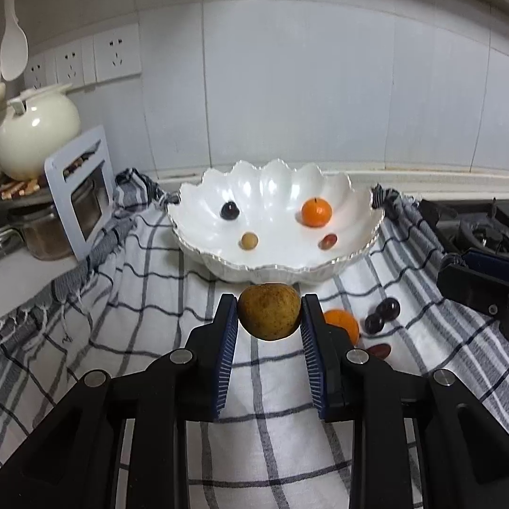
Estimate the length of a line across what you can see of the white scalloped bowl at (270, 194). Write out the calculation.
Real size ≈ 26.6 cm
Edges: (170, 220), (379, 223)
Apparent size = sqrt((379 - 170)^2 + (223 - 220)^2) = 209 px
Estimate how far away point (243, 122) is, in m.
0.476
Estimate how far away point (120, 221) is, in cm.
41.9
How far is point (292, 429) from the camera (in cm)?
19.8
